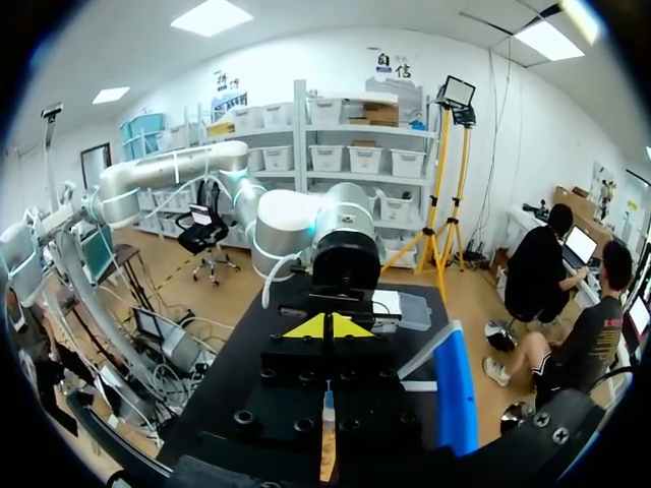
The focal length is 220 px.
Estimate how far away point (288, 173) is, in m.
1.871
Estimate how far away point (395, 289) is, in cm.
78.5
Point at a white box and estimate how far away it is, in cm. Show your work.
Location: (327, 157)
Edge pixels: (312, 158), (341, 158)
Size in the image = 341 - 312 = 29 px
Real size ≈ 24.4 cm
Distance = focal length × real size / size in the image = 220 × 24.4 / 29 = 185.1 cm
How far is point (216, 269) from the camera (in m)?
2.115
